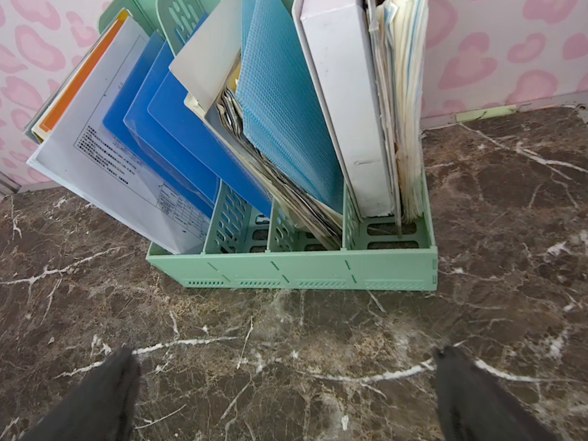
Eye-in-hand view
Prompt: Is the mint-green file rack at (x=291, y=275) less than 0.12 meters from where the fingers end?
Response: no

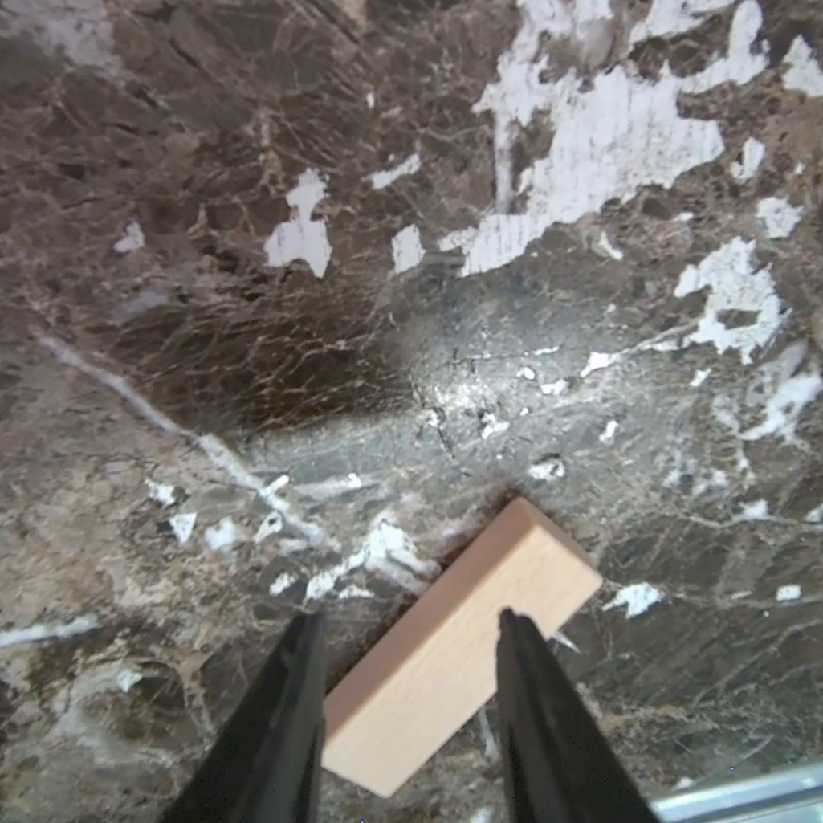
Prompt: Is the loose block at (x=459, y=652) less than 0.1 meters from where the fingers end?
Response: yes

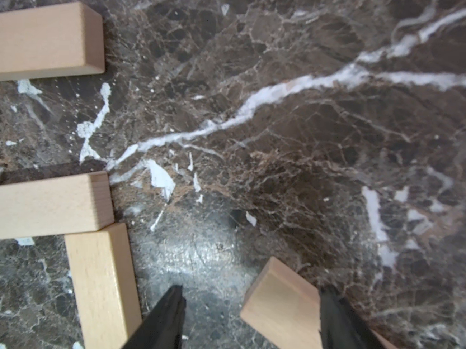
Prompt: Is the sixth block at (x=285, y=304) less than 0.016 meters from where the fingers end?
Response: no

